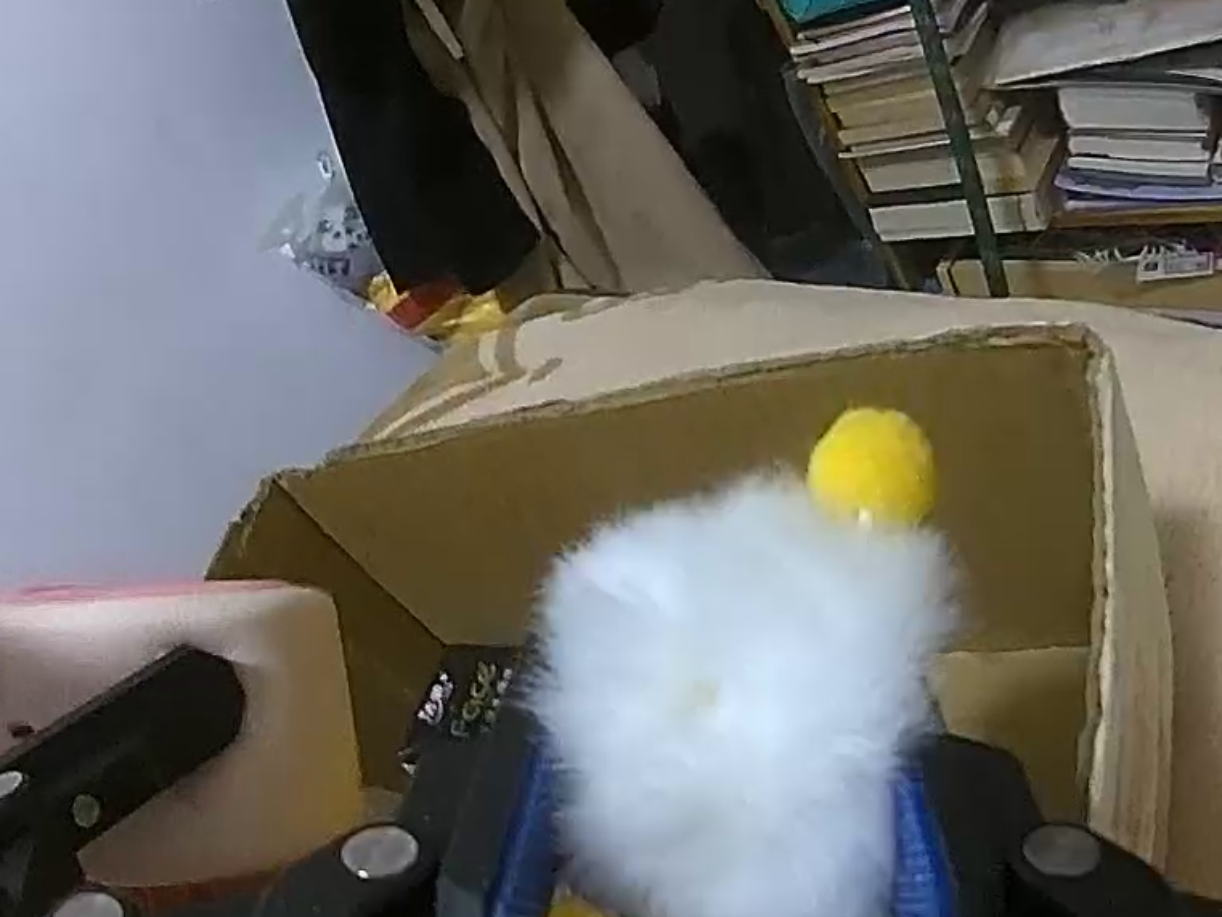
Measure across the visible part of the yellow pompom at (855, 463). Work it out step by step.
Actual span ≈ 1.7 cm
Edges: (809, 459), (937, 471)
Apparent span = √((937 − 809)² + (471 − 459)²) = 129 px
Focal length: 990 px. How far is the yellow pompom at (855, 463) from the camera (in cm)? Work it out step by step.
Depth = focal length × actual span ÷ apparent span = 990 × 1.7 ÷ 129 = 13.0 cm
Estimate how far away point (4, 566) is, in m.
1.00
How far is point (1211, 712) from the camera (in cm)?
21.6
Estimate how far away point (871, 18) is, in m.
0.90
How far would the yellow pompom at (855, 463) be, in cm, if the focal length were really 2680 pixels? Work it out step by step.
Depth = focal length × actual span ÷ apparent span = 2680 × 1.7 ÷ 129 = 35.3 cm
